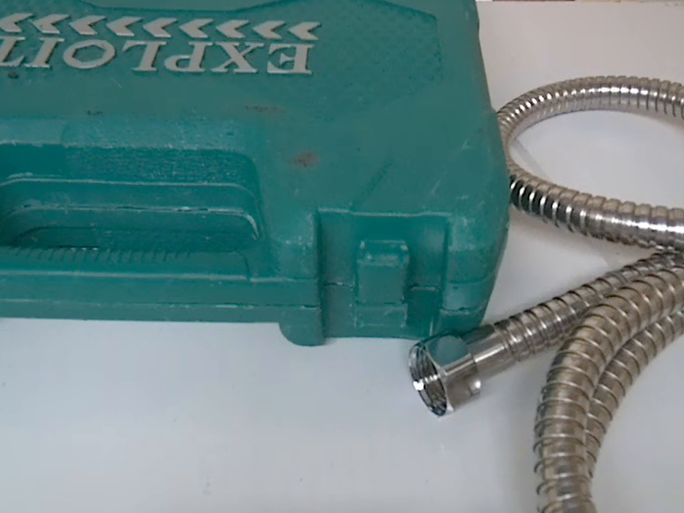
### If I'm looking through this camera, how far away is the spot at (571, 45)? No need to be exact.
391 mm

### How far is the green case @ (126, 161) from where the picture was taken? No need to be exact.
224 mm

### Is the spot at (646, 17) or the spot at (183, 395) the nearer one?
the spot at (183, 395)

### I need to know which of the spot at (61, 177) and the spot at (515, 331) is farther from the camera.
the spot at (61, 177)

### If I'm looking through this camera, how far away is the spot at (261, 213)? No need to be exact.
215 mm

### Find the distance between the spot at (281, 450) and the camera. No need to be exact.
198 mm

